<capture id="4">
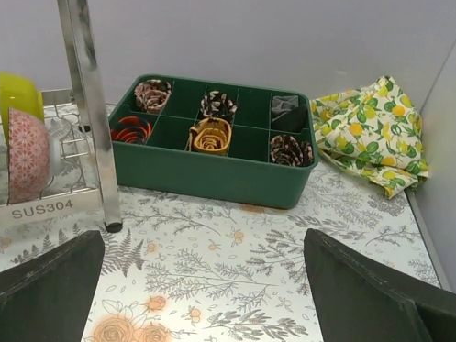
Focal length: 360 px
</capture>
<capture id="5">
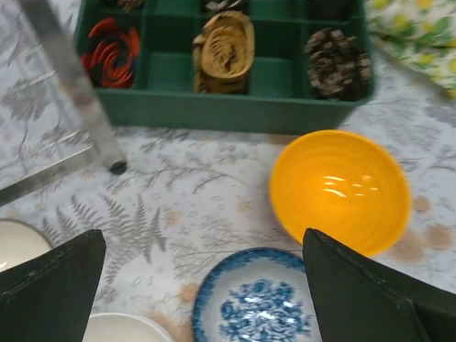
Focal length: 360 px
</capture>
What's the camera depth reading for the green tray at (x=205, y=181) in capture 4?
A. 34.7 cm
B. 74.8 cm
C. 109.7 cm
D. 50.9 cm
D. 50.9 cm
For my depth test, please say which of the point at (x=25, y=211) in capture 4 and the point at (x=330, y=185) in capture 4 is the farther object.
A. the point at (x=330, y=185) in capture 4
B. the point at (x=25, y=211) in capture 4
A. the point at (x=330, y=185) in capture 4
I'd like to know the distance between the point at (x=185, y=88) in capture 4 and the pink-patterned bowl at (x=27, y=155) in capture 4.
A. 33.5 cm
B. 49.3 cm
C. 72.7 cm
A. 33.5 cm
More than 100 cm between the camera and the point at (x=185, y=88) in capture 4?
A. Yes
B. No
B. No
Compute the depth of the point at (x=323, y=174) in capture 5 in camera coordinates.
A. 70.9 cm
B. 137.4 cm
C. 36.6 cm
C. 36.6 cm
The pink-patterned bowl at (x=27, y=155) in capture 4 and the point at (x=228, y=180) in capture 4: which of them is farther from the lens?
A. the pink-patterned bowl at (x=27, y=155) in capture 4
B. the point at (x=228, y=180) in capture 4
B. the point at (x=228, y=180) in capture 4
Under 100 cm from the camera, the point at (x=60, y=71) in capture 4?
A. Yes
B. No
A. Yes
